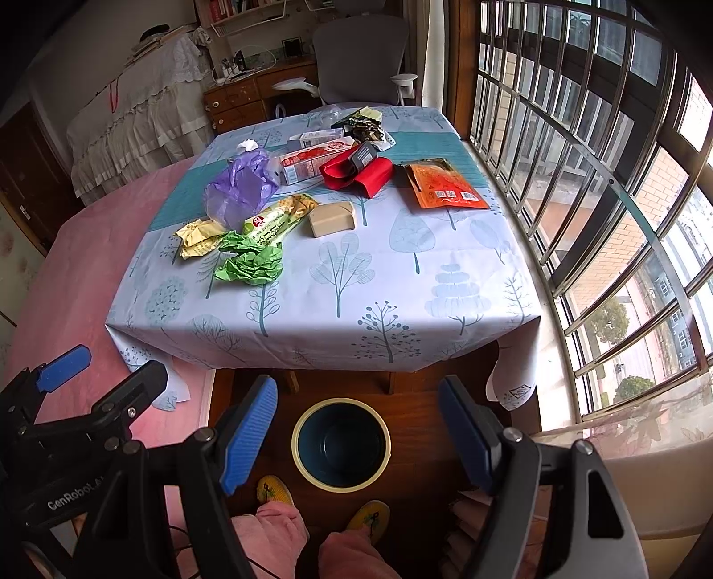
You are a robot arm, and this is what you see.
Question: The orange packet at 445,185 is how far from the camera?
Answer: Around 0.352 meters.

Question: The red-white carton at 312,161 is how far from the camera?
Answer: Around 0.400 meters.

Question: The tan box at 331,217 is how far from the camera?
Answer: Around 0.331 meters.

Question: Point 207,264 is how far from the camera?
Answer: Around 0.350 meters.

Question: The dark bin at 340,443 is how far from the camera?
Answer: Around 0.778 meters.

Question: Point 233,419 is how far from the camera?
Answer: Around 0.084 meters.

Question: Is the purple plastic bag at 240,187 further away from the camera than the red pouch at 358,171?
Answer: No.

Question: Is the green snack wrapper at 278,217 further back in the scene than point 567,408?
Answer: No.

